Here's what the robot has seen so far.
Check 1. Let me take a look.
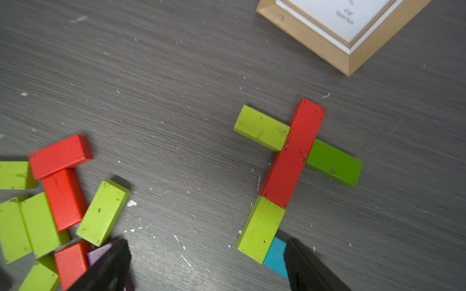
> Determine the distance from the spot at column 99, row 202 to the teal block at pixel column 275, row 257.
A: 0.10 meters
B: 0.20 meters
B
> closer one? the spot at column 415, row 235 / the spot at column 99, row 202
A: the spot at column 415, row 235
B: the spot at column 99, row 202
B
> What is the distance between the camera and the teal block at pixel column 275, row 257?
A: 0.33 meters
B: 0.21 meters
B
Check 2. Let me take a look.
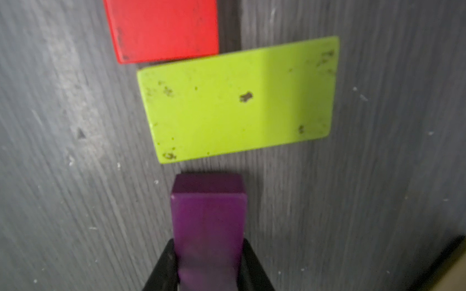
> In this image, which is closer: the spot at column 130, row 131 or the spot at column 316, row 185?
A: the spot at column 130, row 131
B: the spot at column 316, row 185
A
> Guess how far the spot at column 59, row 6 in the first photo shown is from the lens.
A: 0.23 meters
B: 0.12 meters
A
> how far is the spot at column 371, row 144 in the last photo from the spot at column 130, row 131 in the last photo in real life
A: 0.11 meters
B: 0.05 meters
A
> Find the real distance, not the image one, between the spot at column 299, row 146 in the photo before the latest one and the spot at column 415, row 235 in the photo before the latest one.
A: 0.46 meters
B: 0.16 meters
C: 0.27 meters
B
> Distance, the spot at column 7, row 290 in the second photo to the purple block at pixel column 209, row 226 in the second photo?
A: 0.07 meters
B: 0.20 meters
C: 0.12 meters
C
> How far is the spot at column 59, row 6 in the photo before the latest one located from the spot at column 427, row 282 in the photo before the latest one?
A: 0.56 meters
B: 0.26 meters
A
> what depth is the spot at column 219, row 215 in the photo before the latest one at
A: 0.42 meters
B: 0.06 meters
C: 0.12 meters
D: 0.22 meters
D
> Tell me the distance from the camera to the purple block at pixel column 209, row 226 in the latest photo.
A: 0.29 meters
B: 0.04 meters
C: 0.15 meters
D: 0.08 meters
D
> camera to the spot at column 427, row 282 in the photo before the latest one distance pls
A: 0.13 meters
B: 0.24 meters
B
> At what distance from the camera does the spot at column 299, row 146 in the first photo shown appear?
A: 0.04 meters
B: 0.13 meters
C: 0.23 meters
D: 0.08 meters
C
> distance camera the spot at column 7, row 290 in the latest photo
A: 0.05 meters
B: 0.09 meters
B
